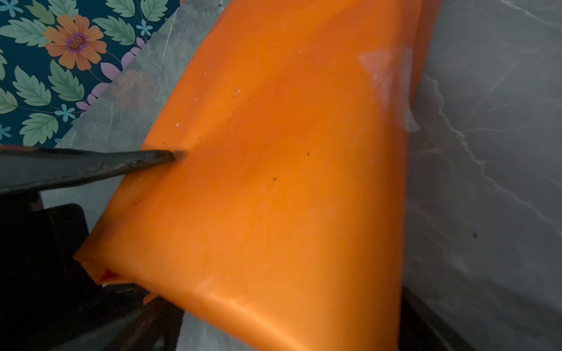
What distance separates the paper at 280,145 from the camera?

83 millimetres

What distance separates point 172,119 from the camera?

130 millimetres

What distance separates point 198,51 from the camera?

149 millimetres

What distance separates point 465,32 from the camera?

159 millimetres

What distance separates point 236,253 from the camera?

70 millimetres

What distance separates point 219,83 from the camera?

118 millimetres

